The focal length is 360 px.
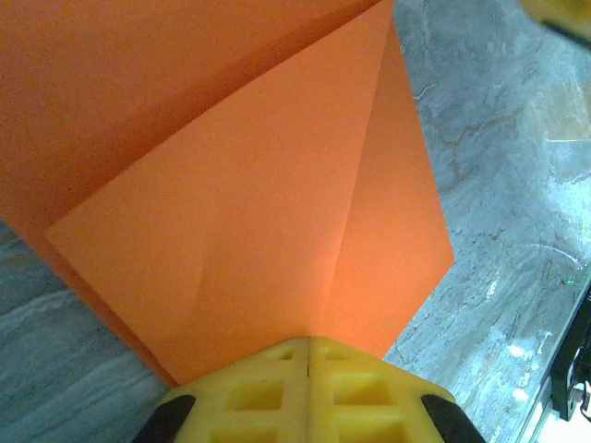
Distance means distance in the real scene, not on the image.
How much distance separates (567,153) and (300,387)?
0.226m

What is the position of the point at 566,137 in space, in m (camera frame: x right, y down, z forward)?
(0.153, -0.048, 0.206)

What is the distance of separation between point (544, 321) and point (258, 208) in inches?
9.60

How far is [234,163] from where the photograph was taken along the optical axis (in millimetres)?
71

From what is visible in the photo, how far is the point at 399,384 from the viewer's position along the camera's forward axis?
0.066 m

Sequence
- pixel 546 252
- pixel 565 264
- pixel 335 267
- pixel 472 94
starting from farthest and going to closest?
pixel 565 264 > pixel 546 252 > pixel 472 94 > pixel 335 267

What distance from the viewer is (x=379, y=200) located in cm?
10.3

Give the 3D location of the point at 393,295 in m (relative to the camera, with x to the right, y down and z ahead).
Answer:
(0.030, 0.023, 0.115)

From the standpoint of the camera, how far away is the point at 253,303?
0.259 ft

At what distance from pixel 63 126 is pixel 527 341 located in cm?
25.6

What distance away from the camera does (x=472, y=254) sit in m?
0.150

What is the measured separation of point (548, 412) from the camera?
0.919ft

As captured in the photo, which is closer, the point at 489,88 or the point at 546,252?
the point at 489,88

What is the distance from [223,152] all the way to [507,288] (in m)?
0.173

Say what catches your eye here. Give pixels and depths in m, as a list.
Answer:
- orange paper (249, 213): 0.075 m

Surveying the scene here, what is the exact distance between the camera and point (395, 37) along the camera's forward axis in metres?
0.097

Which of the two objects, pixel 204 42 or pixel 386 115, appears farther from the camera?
pixel 386 115

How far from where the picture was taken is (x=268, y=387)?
70 mm
